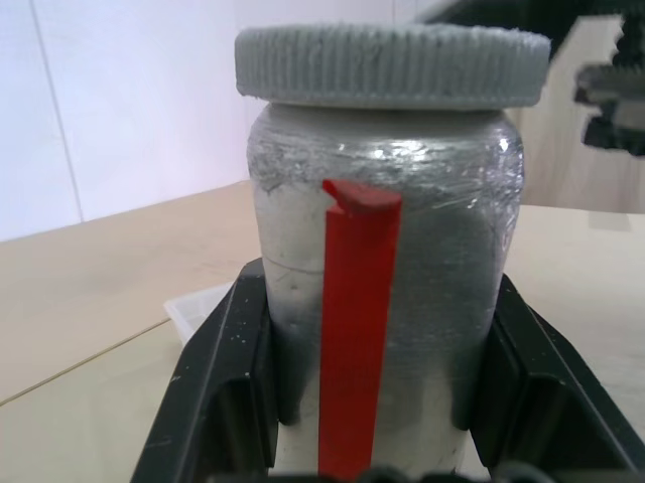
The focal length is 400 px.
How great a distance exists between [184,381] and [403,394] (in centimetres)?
3.5

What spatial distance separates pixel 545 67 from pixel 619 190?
110.3 cm

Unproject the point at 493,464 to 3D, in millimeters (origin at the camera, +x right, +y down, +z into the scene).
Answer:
(29, 38, 68)

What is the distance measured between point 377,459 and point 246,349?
0.106 feet

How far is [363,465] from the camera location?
0.07m

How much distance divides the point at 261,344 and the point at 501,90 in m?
0.05

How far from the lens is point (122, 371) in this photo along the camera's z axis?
25.0cm

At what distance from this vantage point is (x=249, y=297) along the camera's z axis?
2.86 inches

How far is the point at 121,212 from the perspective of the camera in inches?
25.72

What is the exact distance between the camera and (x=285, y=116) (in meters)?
0.06

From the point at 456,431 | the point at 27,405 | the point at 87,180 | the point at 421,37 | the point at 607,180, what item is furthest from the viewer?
the point at 607,180

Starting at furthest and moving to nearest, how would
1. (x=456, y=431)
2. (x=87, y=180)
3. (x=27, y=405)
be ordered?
(x=87, y=180)
(x=27, y=405)
(x=456, y=431)

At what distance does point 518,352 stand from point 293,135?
0.05 m

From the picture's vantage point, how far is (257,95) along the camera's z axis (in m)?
0.06

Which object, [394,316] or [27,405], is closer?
[394,316]

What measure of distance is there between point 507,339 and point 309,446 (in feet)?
0.13

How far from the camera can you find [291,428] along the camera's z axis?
7.4cm

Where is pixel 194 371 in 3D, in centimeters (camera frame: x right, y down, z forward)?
(-2.0, 2.0, 6.0)

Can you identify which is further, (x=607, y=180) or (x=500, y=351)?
(x=607, y=180)

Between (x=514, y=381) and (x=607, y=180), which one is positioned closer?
(x=514, y=381)

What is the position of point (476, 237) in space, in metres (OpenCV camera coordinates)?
(0.023, -0.001, 0.059)

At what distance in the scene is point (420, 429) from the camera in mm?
69

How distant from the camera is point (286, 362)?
70mm
